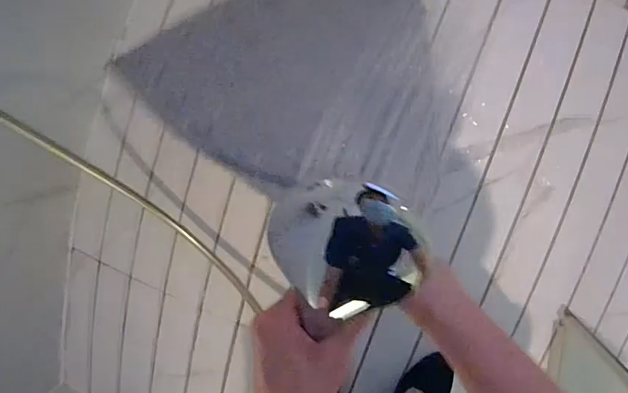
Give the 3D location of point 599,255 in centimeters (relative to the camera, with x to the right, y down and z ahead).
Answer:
(52.8, 11.0, 72.5)

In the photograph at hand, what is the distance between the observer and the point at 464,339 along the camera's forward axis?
305mm

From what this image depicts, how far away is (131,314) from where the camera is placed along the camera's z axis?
2.870 feet

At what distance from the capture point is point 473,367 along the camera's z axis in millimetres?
298

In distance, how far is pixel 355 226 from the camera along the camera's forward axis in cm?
30.0

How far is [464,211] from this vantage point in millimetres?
737

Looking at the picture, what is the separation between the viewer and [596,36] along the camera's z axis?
67.1 cm

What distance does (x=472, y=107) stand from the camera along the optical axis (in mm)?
714

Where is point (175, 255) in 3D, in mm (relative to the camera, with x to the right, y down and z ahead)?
(-267, 106, 833)

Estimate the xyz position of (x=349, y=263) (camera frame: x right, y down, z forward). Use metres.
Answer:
(0.024, 0.047, 0.314)

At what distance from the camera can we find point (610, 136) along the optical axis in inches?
26.57

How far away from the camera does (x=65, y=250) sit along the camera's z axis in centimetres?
88.5
